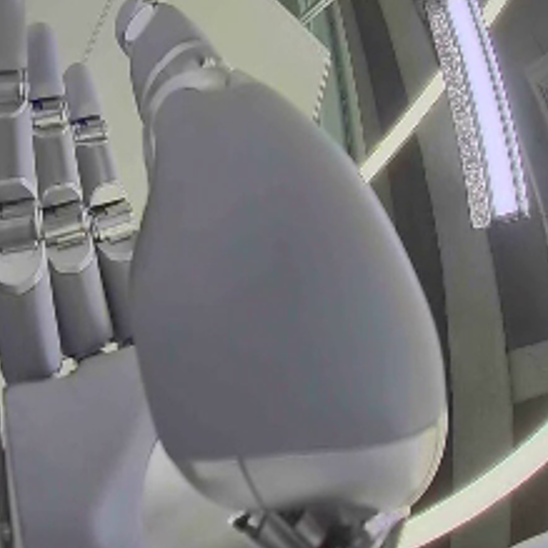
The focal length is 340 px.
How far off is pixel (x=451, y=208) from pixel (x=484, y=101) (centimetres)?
I'd say 193.6 centimetres.

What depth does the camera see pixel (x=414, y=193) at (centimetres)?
About 252.9 centimetres from the camera.

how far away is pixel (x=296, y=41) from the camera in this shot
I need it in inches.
It's roughly 53.5 inches from the lens.

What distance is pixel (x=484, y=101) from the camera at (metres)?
Pixel (x=484, y=101) sits about 0.572 metres away.

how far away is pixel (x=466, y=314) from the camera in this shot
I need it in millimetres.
Roughly 2193 millimetres.

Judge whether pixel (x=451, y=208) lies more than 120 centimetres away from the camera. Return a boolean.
True

